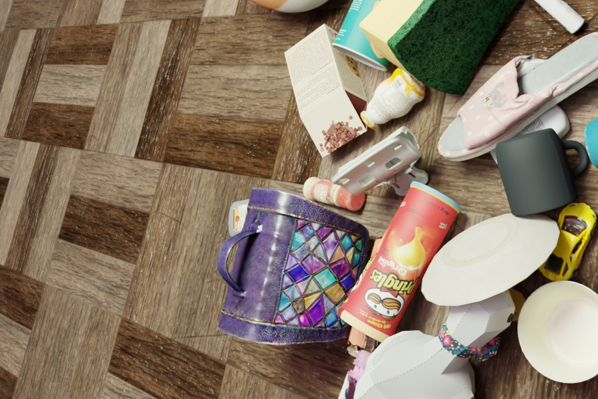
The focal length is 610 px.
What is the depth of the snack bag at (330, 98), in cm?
104.5
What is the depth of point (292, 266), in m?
0.84
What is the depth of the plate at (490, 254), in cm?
77.2
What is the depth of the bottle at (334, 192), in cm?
100.7
